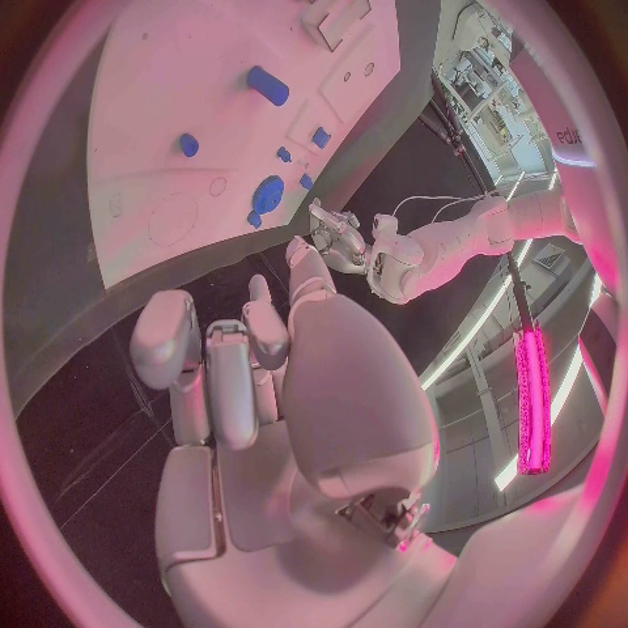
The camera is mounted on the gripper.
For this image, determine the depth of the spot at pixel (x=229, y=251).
Maybe 30.9 centimeters.
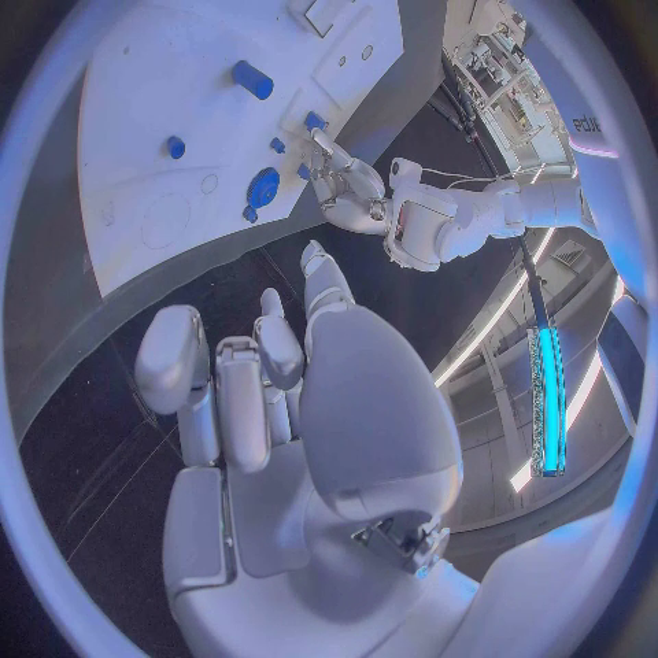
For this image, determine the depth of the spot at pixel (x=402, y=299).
Maybe 101.4 centimeters.
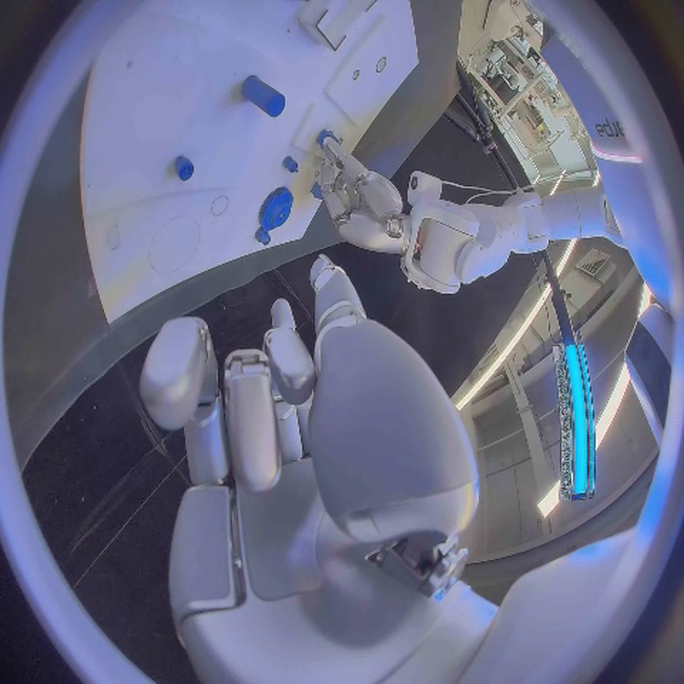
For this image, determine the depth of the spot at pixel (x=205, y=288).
Maybe 25.5 centimeters.
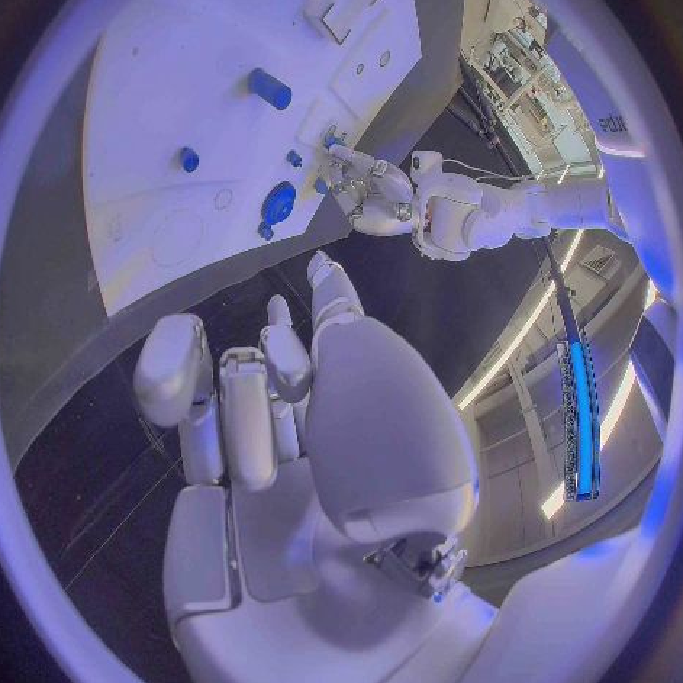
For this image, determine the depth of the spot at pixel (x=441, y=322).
Maybe 102.1 centimeters.
